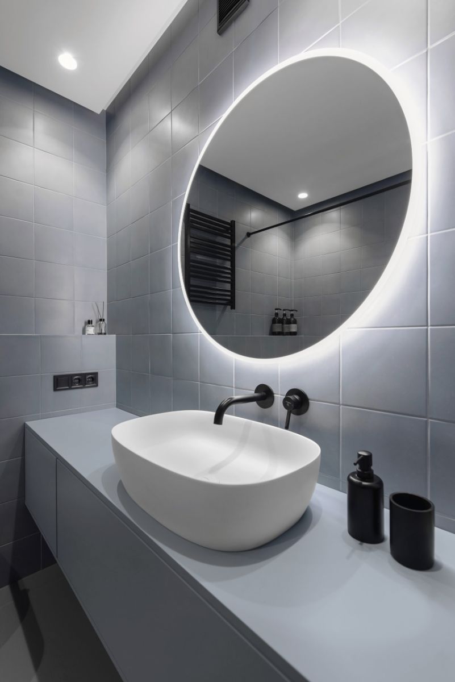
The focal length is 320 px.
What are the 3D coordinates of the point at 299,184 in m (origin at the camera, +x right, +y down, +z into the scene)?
(0.23, -0.50, 1.02)

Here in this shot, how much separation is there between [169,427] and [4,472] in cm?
107

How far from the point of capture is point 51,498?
1.30 m

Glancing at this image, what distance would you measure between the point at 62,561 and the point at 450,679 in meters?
1.25

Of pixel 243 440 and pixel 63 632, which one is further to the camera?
pixel 63 632

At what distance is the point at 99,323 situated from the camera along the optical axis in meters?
2.04

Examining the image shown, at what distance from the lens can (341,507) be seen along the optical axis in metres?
0.82

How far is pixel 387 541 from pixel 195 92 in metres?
1.73

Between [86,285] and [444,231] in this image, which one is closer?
[444,231]

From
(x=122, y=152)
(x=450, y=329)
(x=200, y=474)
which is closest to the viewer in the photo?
(x=450, y=329)

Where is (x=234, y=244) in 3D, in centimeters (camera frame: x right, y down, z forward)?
(3, -37, 122)

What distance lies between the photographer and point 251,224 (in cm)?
116

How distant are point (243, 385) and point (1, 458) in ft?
4.35

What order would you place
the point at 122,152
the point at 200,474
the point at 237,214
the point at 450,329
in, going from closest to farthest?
the point at 450,329 < the point at 200,474 < the point at 237,214 < the point at 122,152

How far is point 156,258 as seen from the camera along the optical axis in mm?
1630

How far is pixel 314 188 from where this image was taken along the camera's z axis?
98 cm

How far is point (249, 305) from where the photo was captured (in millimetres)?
1188

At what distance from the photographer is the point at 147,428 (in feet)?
3.67

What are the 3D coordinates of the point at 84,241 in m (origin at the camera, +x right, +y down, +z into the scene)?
(-0.91, -0.63, 2.02)

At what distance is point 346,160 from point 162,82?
123 centimetres

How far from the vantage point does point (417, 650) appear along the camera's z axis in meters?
0.44

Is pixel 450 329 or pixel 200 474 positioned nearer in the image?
pixel 450 329

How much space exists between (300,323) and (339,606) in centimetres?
70
